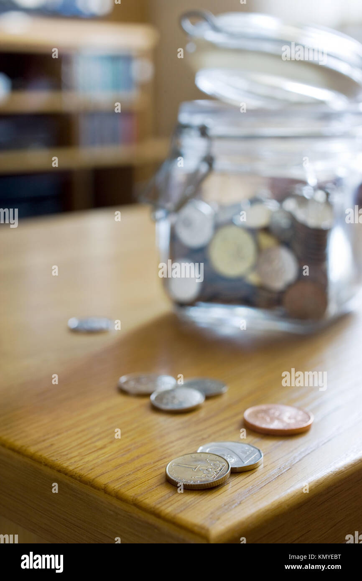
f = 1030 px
Please report the distance between the lens and the gold-colored coin at (198, 470). (Unit: centimeters) Number only.
35.5
Hey, which is nearer the camera, the copper coin at (278, 419) or the spot at pixel (168, 328)?
copper coin at (278, 419)
The spot at pixel (58, 481) vs the spot at pixel (263, 276), which is nearer the lens?
spot at pixel (58, 481)
Need depth of the silver coin at (235, 454) from the camera. (Unit: centimeters) Number only.
36.9
Is the spot at pixel (288, 468) less than 20 cm away from where the picture was taken? True or false?
False
